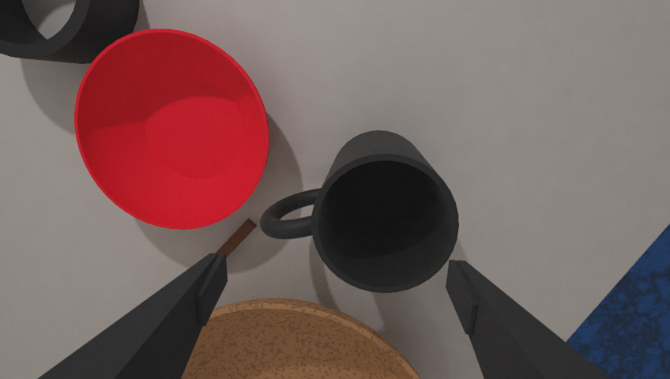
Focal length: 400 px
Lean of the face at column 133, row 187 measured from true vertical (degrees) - 34°
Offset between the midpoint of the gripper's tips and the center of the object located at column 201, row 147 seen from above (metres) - 0.116m
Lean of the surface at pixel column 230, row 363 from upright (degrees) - 90°
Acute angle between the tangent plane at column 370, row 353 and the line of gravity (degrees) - 50°
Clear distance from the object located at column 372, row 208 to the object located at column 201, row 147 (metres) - 0.016m
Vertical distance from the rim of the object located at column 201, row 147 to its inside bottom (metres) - 0.035m
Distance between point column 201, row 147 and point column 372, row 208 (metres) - 0.129m
